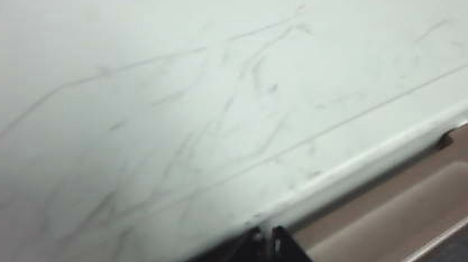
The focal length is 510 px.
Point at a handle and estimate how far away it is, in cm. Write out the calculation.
Location: (412, 211)
Endpoints: (393, 178), (439, 243)
Apparent span = √((439 - 393)² + (243 - 178)²) = 80 px
Physical span ≈ 2.3 cm
Distance from the camera = focal length × physical span / apparent span = 510 × 2.3 / 80 = 14.7 cm
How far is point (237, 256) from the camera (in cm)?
10.1
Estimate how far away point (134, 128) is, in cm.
13.3
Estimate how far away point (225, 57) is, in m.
0.154
